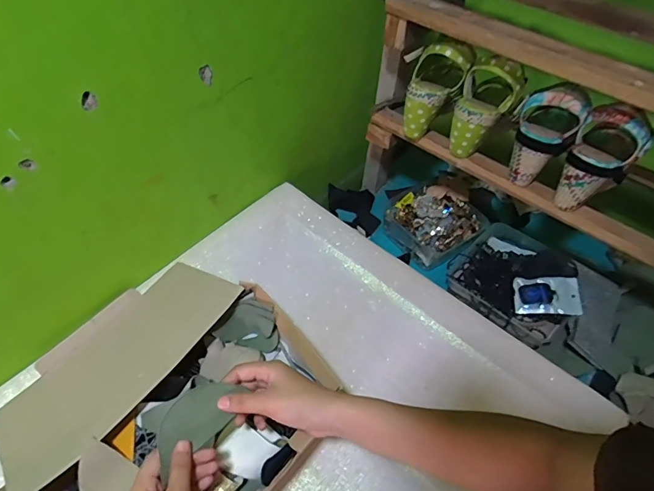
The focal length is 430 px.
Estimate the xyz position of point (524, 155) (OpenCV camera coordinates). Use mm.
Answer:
(274, -125, 617)

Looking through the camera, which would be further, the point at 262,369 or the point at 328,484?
the point at 328,484

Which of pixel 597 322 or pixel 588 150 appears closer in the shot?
pixel 588 150

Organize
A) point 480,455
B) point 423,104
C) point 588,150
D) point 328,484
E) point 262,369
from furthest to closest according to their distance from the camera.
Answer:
point 423,104 → point 588,150 → point 328,484 → point 262,369 → point 480,455

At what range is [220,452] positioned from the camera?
0.460m

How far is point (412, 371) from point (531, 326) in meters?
0.270

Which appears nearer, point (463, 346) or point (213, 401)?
point (213, 401)

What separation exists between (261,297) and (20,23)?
0.364 meters

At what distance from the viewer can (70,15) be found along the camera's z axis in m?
0.381

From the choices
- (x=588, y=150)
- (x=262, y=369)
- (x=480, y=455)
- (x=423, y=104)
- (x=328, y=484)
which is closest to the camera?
(x=480, y=455)

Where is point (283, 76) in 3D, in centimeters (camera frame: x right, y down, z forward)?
(-6.6, -25.5, 64.7)

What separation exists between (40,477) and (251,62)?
54.3cm

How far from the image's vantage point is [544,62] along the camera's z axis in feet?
1.807

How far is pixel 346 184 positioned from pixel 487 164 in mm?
353

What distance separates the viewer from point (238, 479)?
0.454 meters

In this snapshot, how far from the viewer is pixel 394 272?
0.678 metres

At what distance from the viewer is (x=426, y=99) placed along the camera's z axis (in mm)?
657

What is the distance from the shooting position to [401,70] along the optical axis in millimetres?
747

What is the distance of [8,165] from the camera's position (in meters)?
0.406

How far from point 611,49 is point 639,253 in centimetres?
36.1

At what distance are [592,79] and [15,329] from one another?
0.755 meters

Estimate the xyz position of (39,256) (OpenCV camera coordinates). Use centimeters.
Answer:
(-33.3, 1.3, 47.8)

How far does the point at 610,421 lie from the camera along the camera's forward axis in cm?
55.5
